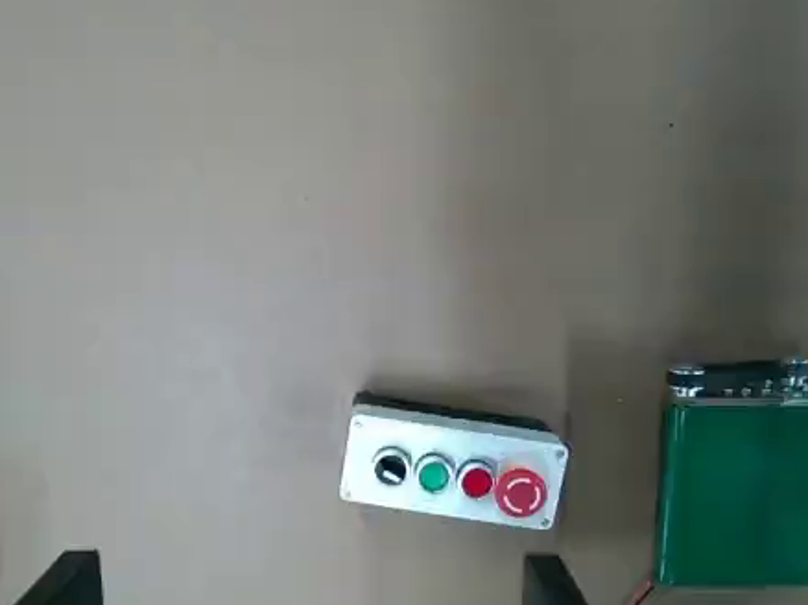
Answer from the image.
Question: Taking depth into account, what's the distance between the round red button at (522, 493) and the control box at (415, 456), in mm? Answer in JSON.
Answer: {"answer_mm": 85}

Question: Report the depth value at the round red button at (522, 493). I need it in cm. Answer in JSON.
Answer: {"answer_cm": 53.7}

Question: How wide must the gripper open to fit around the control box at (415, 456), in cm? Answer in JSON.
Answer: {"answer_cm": 8.1}

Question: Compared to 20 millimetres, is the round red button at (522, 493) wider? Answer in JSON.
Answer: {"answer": true}

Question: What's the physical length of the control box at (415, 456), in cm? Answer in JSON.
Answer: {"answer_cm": 16.9}

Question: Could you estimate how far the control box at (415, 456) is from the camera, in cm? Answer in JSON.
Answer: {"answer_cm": 55.4}

